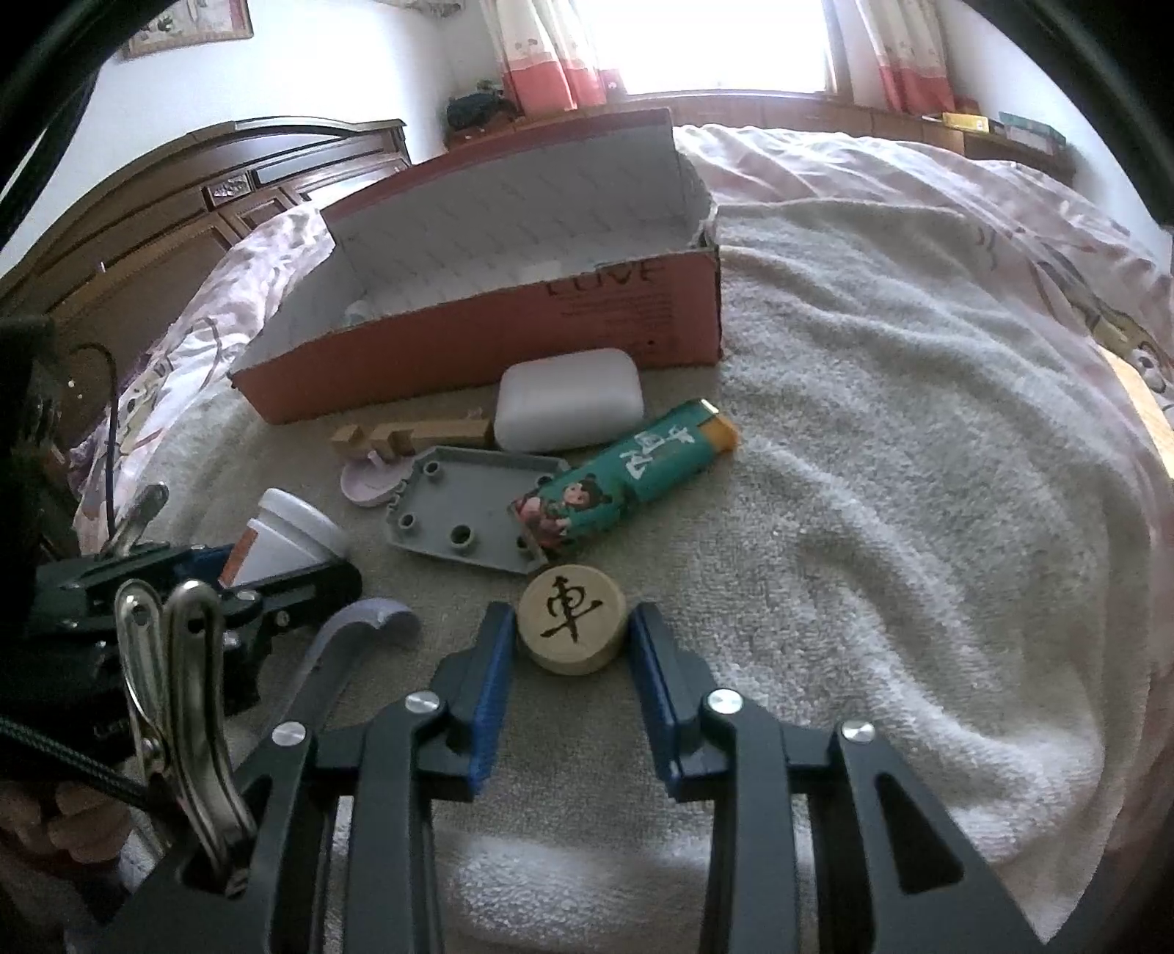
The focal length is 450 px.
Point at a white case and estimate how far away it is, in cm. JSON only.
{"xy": [580, 398], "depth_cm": 15.6}
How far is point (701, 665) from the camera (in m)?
0.093
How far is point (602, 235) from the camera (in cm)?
27.5
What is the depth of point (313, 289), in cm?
27.7
